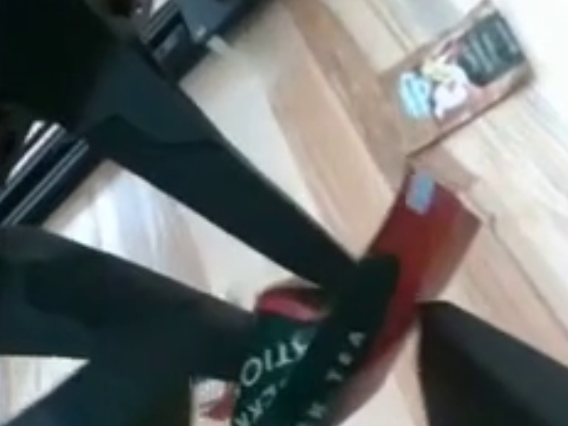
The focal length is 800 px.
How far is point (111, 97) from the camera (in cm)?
12.2
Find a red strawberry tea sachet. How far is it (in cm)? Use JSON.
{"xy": [330, 336], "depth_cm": 11.4}
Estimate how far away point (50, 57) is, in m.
0.119
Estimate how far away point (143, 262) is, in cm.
56.7
